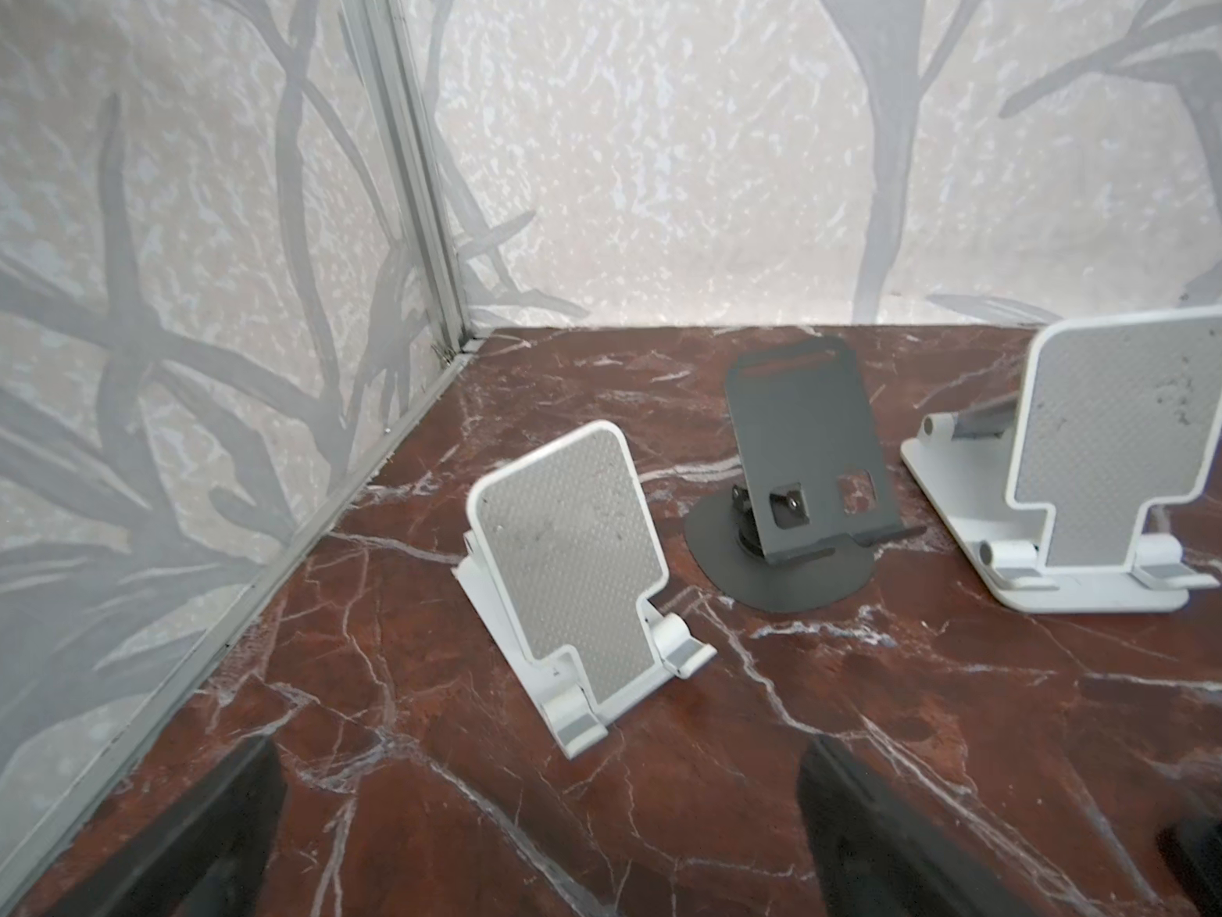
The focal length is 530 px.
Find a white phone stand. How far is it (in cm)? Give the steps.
Location: (1046, 471)
Edges: (1073, 320), (1076, 611)
Apparent span = √((1076 - 1073)² + (611 - 320)²) = 291 px
Physical span ≈ 10.8 cm
Depth = focal length × physical span / apparent span = 530 × 10.8 / 291 = 19.7 cm
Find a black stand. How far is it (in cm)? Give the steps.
Location: (780, 539)
Edges: (737, 361), (830, 602)
Apparent span = √((830 - 737)² + (602 - 361)²) = 258 px
Physical span ≈ 11.2 cm
Depth = focal length × physical span / apparent span = 530 × 11.2 / 258 = 23.0 cm
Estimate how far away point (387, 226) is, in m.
0.48
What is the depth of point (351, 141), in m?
0.43
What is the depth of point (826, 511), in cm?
21.5
